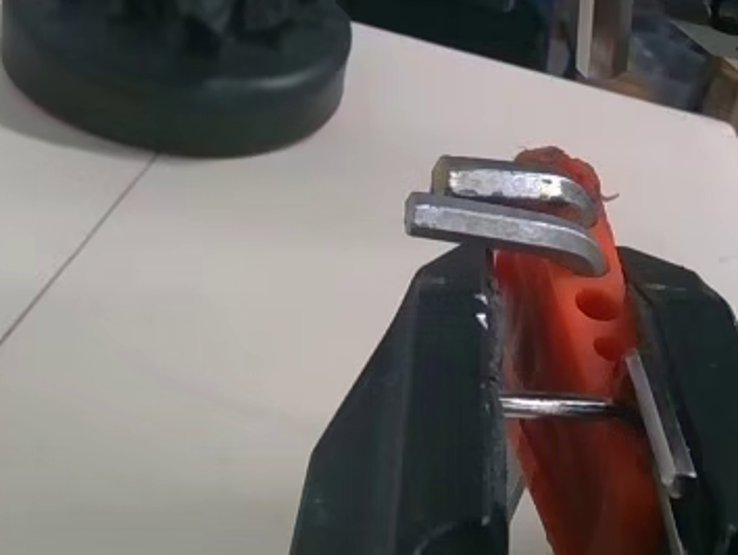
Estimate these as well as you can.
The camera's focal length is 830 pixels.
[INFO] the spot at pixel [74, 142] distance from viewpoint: 44 centimetres
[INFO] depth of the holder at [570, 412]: 7 centimetres
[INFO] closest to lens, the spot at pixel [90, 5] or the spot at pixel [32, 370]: The spot at pixel [32, 370]
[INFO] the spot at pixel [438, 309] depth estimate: 7 centimetres
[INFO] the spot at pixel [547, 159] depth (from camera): 9 centimetres
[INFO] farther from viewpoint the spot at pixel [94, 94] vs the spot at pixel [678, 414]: The spot at pixel [94, 94]
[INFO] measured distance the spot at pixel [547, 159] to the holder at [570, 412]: 3 centimetres
